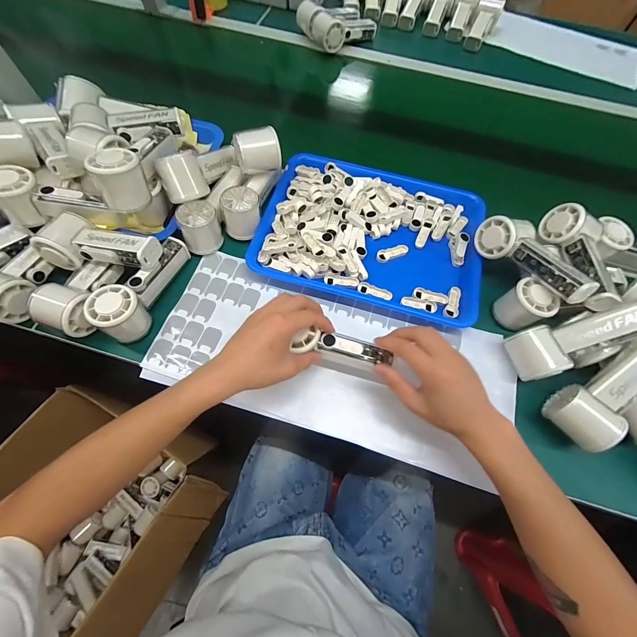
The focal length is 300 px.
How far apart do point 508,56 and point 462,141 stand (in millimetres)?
305

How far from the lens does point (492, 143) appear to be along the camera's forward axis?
3.362 feet

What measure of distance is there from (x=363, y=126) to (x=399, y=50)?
0.33 meters

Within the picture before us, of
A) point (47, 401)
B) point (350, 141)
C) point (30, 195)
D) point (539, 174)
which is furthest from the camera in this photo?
point (350, 141)

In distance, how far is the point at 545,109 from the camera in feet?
2.92

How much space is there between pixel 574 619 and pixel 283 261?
471 millimetres

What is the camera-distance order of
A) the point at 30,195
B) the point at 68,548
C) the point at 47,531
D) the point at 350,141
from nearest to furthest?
the point at 47,531 → the point at 30,195 → the point at 68,548 → the point at 350,141

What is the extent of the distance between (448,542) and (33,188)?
1.29 metres

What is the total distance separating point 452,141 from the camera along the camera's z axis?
1.07 meters

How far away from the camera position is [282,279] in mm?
435

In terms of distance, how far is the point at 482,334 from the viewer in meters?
0.42

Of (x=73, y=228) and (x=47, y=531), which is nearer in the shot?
(x=47, y=531)

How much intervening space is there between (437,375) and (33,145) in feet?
1.97

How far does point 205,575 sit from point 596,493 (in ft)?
1.76

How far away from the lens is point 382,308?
43.5cm

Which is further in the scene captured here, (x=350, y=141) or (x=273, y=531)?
(x=350, y=141)

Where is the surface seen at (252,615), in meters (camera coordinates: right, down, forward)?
(-0.072, 0.327, 0.330)

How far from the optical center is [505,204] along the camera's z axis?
44.35 inches

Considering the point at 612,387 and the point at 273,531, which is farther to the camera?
the point at 273,531

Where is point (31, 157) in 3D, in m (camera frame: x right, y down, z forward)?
(-0.396, -0.222, 0.414)

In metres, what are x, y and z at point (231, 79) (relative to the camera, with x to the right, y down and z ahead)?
(-0.276, -0.753, 0.946)

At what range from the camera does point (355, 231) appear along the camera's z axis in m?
0.47

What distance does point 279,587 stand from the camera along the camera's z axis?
1.265 ft
